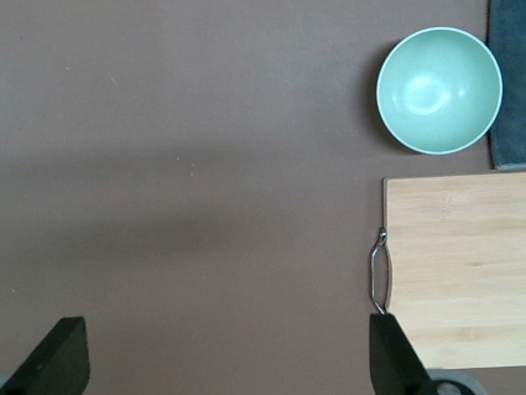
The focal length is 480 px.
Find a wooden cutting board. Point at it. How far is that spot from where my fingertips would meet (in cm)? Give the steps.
Where the fingertips would meet: at (230, 322), depth ≈ 16.4 cm
Wooden cutting board: at (490, 275), depth ≈ 56.3 cm
Forward = object depth - fingertip depth = 56.3 - 16.4 = 39.9 cm
Right of the fingertips ≈ 28.2 cm
Down from the fingertips ≈ 9.1 cm
Distance = sqrt(forward^2 + right^2 + down^2) = sqrt(39.9^2 + 28.2^2 + 9.1^2) = 49.7 cm
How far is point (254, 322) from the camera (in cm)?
58.0
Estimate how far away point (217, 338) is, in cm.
58.2
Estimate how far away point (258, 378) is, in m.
0.59
